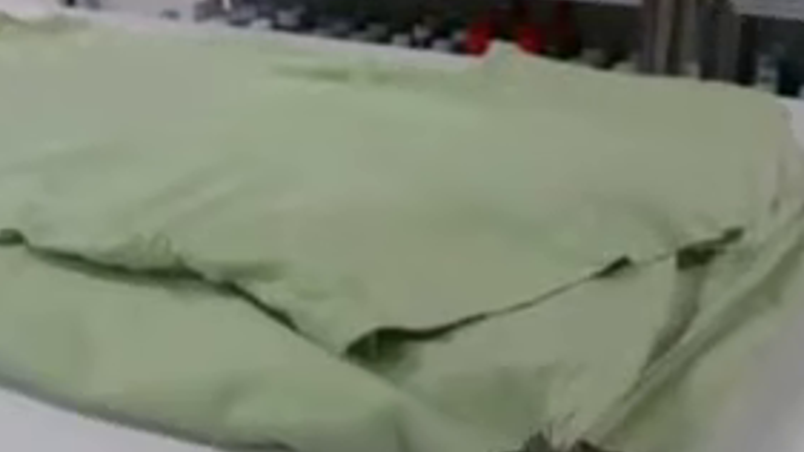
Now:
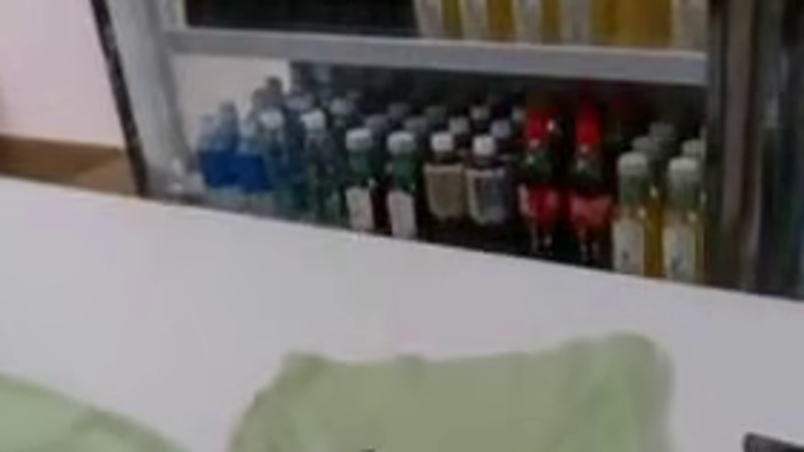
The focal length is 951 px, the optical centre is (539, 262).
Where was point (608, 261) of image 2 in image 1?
hidden
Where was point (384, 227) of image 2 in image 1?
hidden
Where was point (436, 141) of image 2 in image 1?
hidden
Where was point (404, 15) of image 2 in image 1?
out of view
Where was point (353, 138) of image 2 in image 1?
hidden
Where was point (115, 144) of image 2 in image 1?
hidden
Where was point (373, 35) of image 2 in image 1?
out of view
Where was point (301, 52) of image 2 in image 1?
out of view
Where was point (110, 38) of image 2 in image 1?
out of view
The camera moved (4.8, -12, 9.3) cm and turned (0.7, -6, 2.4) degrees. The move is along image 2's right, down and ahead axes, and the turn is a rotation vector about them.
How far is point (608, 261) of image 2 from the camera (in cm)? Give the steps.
Same point in image 1: hidden, so can't triangulate
Depth by eye ≈ 133.1 cm
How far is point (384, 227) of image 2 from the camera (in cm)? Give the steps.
Same point in image 1: hidden, so can't triangulate
Depth by eye ≈ 147.1 cm
